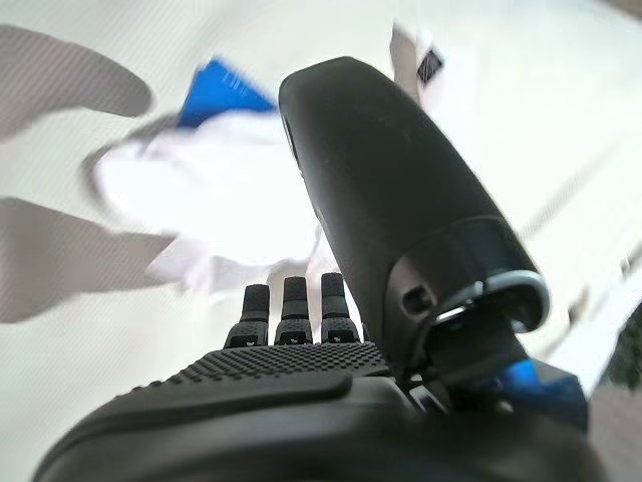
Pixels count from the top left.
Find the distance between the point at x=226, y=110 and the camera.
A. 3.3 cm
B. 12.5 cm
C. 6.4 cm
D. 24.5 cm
D
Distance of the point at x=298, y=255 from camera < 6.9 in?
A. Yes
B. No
B
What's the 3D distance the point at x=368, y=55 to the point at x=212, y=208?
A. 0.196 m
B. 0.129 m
A
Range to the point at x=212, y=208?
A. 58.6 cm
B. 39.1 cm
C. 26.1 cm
C
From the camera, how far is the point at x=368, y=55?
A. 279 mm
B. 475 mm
A
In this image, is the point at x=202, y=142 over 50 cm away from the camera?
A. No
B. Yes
A
